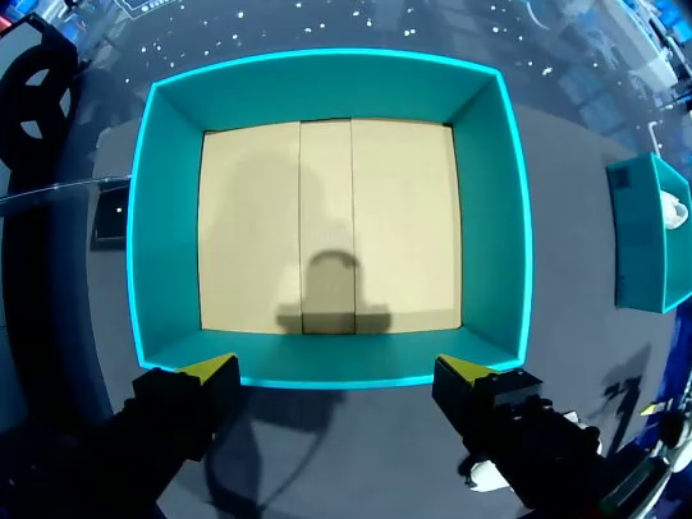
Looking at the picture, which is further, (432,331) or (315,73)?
(432,331)

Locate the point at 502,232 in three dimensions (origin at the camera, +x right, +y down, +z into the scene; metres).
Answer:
(0.158, -0.028, 0.242)

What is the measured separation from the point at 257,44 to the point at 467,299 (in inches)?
20.24

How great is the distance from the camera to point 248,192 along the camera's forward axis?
0.329 metres

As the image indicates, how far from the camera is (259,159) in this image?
32.8cm

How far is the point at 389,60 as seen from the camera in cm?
20.8

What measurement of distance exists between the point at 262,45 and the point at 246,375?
473 millimetres

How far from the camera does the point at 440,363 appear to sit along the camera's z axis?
3.97 inches

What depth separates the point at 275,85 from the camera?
0.241m

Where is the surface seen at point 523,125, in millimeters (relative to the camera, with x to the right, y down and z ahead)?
(299, -227, 344)

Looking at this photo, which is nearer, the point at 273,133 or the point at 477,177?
the point at 477,177

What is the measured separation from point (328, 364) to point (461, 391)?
0.169 meters

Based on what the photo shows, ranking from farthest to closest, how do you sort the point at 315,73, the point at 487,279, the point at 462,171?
the point at 462,171 > the point at 487,279 > the point at 315,73

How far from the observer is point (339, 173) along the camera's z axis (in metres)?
0.331

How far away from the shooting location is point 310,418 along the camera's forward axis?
0.337 meters

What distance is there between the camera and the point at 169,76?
32.5 cm

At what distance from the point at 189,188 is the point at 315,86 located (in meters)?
0.202

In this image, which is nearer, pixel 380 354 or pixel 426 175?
pixel 380 354

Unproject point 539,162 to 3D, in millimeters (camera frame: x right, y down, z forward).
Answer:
(320, -162, 345)

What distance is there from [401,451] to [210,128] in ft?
1.832

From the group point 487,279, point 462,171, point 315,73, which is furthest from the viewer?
point 462,171

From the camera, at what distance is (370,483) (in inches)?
13.36

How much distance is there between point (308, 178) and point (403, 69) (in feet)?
0.578
